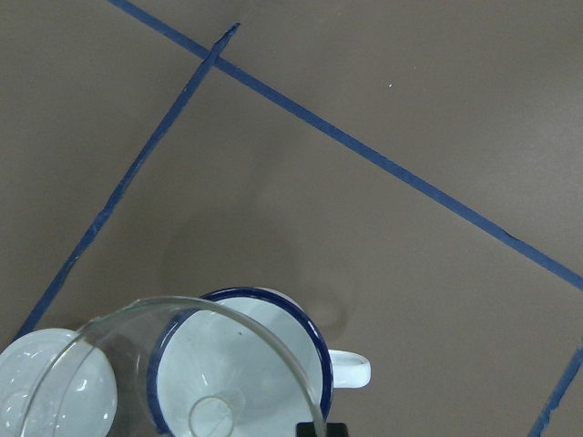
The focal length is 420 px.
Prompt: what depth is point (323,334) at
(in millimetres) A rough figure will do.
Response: 352 mm

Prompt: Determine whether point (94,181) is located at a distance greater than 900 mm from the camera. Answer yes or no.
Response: No

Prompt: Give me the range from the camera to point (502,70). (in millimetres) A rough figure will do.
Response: 370 mm

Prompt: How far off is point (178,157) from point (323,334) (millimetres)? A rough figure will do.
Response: 195 mm

